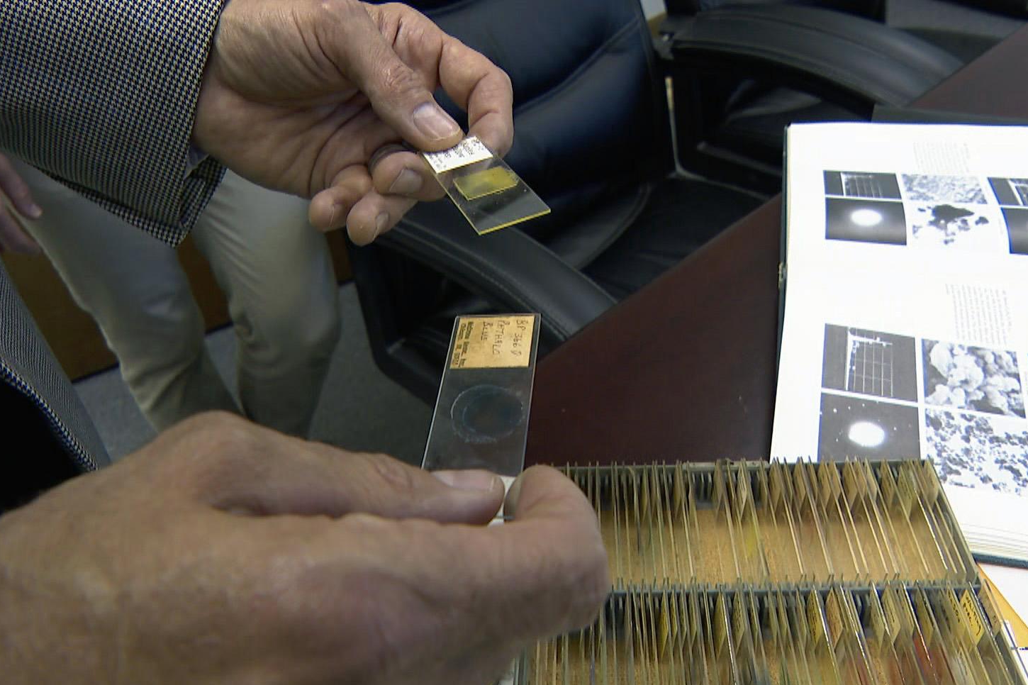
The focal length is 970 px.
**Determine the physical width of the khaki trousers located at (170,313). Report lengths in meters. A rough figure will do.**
About 0.4 m.

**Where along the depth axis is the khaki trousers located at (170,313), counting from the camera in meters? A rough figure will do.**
About 1.2 m.

